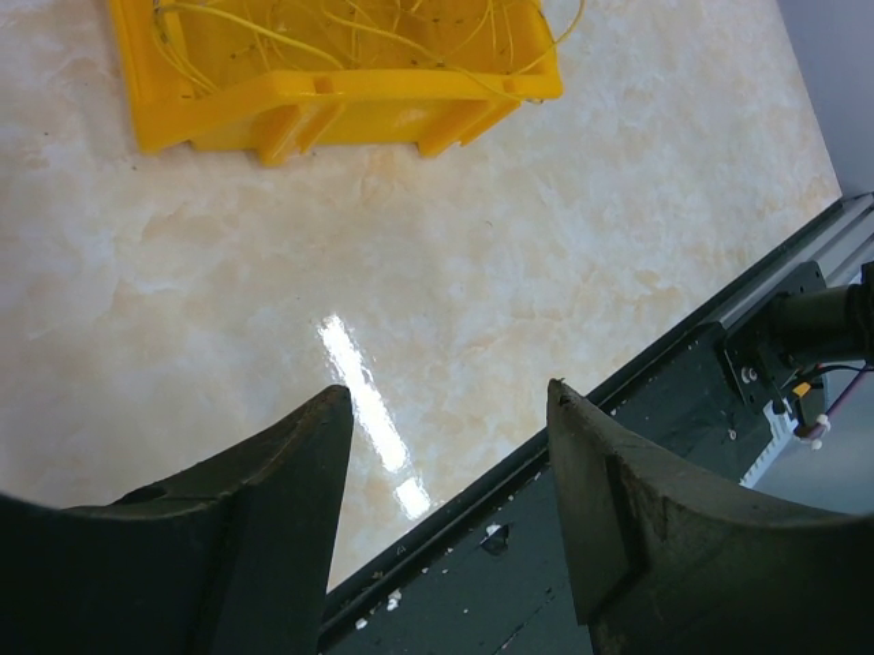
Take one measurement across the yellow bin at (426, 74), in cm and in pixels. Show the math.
True size ≈ 18.2 cm
Opposite edges: (127, 82), (560, 82)
Apparent size = 560 - 127 = 433 px
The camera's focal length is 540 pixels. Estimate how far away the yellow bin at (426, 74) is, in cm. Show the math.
Depth = focal length × true size / apparent size = 540 × 18.2 / 433 = 22.7 cm
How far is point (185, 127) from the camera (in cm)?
19.2
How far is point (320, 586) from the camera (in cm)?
11.4
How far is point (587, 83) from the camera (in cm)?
38.6
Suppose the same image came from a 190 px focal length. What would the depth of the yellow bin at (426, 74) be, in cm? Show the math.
Depth = focal length × true size / apparent size = 190 × 18.2 / 433 = 8.0 cm
